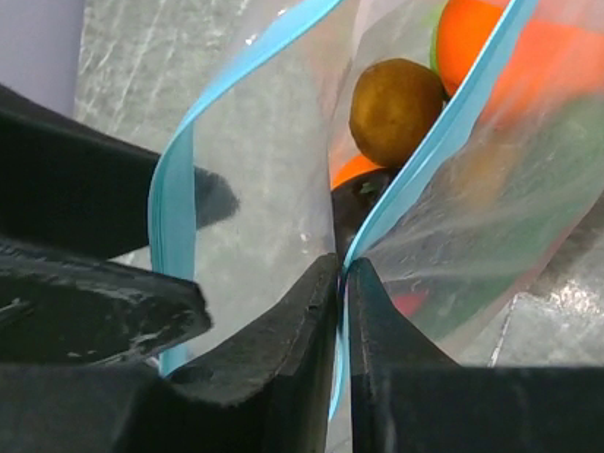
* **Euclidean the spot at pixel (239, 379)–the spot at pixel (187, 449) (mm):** 37
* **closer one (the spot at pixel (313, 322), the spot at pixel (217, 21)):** spot at pixel (313, 322)
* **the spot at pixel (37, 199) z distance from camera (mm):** 181
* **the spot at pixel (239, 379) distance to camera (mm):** 75
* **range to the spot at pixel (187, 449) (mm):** 38
